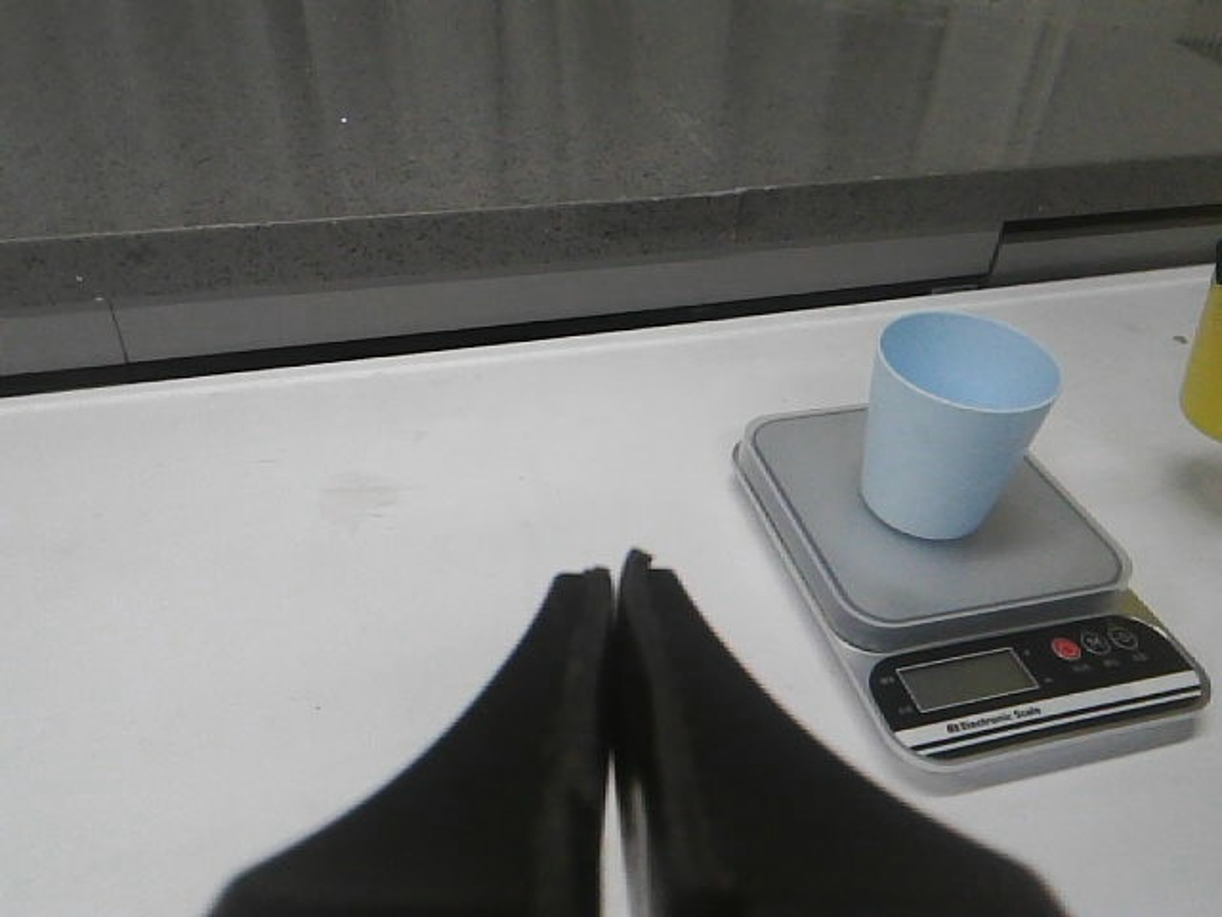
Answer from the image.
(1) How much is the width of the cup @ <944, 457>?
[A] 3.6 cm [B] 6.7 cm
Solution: B
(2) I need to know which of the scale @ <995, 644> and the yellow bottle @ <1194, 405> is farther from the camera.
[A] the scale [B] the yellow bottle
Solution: B
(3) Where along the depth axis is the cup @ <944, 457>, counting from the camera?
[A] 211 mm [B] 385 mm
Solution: B
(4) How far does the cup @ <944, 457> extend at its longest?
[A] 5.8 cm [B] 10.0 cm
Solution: B
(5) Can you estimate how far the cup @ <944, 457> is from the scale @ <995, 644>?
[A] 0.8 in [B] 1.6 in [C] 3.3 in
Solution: C
